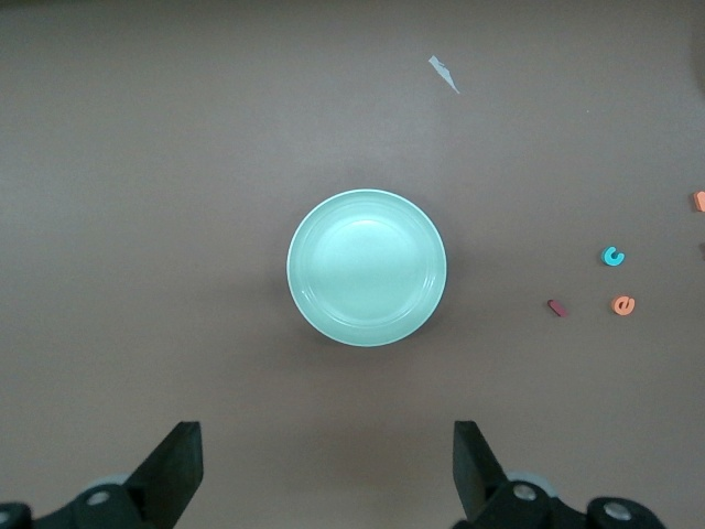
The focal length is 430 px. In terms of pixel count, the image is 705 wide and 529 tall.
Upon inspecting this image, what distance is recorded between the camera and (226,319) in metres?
0.570

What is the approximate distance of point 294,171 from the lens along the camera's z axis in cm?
53.7

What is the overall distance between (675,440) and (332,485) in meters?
0.480

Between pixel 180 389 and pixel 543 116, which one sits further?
pixel 180 389

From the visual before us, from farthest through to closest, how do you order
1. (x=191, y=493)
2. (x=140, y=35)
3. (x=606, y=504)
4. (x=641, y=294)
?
(x=641, y=294), (x=140, y=35), (x=191, y=493), (x=606, y=504)

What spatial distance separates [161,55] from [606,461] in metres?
0.794

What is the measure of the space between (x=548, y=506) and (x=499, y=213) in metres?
0.478

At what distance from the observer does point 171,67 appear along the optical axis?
521mm

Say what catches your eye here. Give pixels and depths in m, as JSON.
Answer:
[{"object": "green plate", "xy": [367, 268], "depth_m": 0.548}]

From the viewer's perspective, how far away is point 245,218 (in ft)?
1.799

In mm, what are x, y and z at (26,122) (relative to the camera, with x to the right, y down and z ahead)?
(-416, -185, 536)

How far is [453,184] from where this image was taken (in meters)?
0.535

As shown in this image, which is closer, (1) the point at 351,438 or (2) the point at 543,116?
(2) the point at 543,116

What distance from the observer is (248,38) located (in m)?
0.513

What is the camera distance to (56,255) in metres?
0.562

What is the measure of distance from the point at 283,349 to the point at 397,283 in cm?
17.7

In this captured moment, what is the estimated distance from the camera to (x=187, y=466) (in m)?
0.138

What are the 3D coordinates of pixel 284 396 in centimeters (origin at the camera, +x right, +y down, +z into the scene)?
(-9.8, 17.4, 58.6)
